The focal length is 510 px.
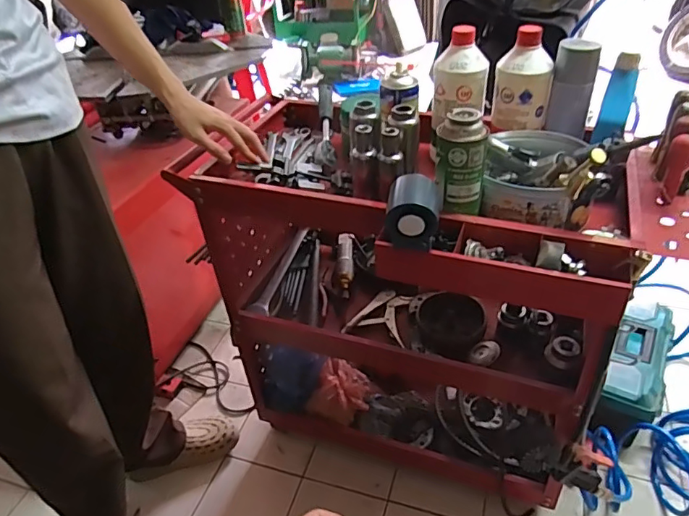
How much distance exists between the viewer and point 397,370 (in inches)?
51.83

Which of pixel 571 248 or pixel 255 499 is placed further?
pixel 255 499

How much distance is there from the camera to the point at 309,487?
1171 millimetres

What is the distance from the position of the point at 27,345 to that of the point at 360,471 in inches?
30.08

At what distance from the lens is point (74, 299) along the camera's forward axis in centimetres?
86.6

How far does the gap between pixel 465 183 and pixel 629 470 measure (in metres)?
0.896

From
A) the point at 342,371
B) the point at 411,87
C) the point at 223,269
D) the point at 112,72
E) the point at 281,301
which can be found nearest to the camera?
the point at 411,87

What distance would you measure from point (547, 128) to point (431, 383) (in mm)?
688

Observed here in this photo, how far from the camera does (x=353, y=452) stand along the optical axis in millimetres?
1228

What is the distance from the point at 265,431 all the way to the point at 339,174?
2.362 ft

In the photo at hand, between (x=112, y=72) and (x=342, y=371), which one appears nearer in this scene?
(x=342, y=371)

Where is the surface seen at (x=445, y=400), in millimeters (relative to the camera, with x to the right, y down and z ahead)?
(235, 332, 1183)

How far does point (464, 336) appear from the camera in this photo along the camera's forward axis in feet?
3.273

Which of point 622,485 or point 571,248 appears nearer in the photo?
point 571,248

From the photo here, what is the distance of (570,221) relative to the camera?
0.727m

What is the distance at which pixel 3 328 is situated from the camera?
0.712m

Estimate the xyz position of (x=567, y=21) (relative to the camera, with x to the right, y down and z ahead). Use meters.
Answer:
(0.610, -0.648, 1.412)

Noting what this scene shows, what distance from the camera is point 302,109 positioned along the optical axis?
1.121 meters

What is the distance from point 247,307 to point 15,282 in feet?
1.479

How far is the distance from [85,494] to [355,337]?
541 millimetres

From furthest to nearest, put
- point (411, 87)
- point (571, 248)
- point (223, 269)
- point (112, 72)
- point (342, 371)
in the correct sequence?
point (112, 72)
point (342, 371)
point (223, 269)
point (411, 87)
point (571, 248)

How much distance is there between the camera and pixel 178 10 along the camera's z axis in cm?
163.6

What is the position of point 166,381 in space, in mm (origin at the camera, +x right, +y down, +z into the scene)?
(-495, 344, 1426)
